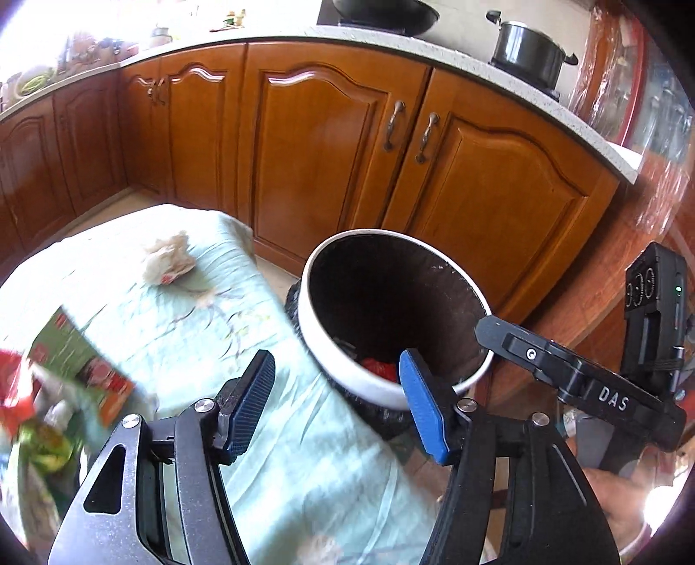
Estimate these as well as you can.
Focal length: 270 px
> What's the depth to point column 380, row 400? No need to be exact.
approx. 18 cm
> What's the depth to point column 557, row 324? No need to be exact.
approx. 50 cm
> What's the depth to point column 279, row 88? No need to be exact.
approx. 50 cm
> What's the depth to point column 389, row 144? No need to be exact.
approx. 48 cm
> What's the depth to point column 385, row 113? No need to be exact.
approx. 45 cm
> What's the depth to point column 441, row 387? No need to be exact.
approx. 9 cm
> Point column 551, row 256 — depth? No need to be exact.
approx. 45 cm
